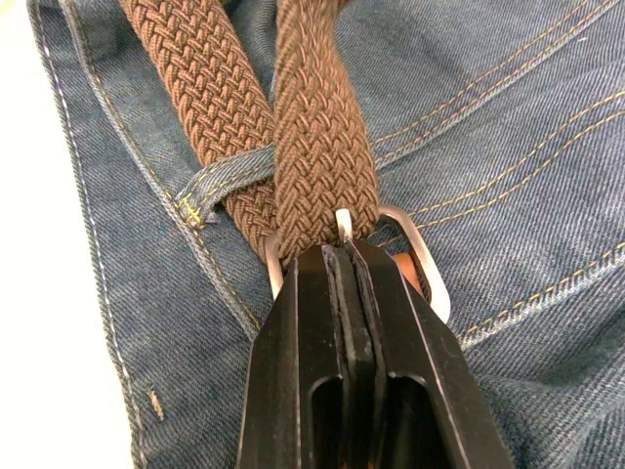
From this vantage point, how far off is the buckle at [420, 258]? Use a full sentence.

The distance between the lens and the buckle at [420, 258] is 9.1 cm.

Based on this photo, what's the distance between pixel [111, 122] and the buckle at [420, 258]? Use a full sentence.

A straight line from pixel [111, 122] to the buckle at [420, 258] would be 12.4 cm long.

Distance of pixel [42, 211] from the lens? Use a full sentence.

The camera sees pixel [42, 211] at a depth of 13.3 cm.

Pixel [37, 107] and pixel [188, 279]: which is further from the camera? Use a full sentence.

Of pixel [37, 107] and pixel [188, 279], the more distant from the viewpoint is pixel [37, 107].

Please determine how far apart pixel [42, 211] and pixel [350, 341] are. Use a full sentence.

A string stretched from pixel [42, 211] to pixel [350, 341] would measure 12.6 cm.

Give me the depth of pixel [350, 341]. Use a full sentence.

Pixel [350, 341] appears at a camera distance of 6.2 cm.

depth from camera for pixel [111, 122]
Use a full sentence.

In this image, the depth of pixel [111, 122] is roughly 14.4 cm.

